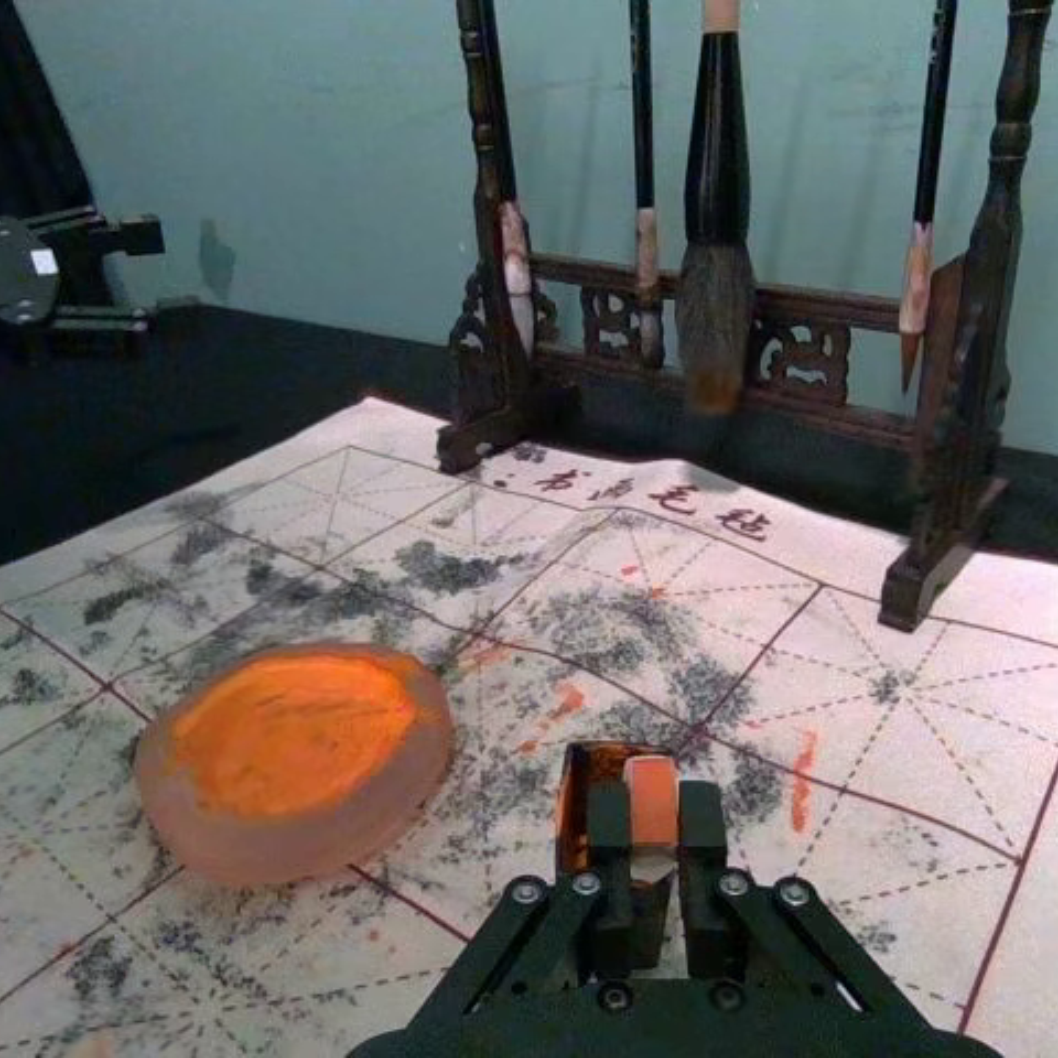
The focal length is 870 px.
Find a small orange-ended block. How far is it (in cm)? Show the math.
Location: (649, 796)
Edges: (651, 754), (651, 854)
Apparent size = 854 - 754 = 100 px
Real size: about 1.7 cm
Depth = focal length * real size / apparent size = 870 * 1.7 / 100 = 14.8 cm
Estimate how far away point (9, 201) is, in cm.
82.6
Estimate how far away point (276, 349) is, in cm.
68.5
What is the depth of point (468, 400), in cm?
46.0
